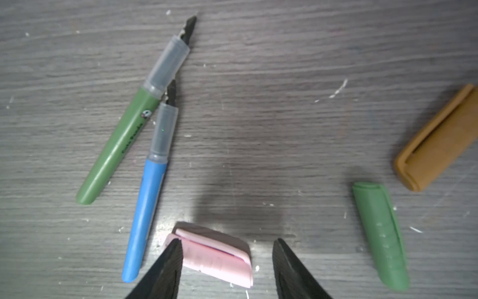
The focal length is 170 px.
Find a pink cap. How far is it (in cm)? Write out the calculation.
Location: (209, 257)
Edges: (165, 240), (252, 271)
Apparent size = sqrt((252 - 165)**2 + (271 - 240)**2) = 92 px
True size ~ 5.9 cm
Depth = focal length * true size / apparent size = 170 * 5.9 / 92 = 10.9 cm
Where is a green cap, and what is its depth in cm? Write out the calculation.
Location: (372, 198)
Edges: (367, 240), (399, 230)
Apparent size = sqrt((399 - 367)**2 + (240 - 230)**2) = 34 px
True size ~ 1.8 cm
Depth = focal length * true size / apparent size = 170 * 1.8 / 34 = 9.0 cm
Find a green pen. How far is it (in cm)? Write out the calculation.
Location: (145, 103)
Edges: (81, 204), (195, 23)
Apparent size = sqrt((195 - 81)**2 + (204 - 23)**2) = 214 px
True size ~ 12.2 cm
Depth = focal length * true size / apparent size = 170 * 12.2 / 214 = 9.7 cm
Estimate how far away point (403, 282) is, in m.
0.089
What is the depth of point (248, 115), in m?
0.097
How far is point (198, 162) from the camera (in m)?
0.103
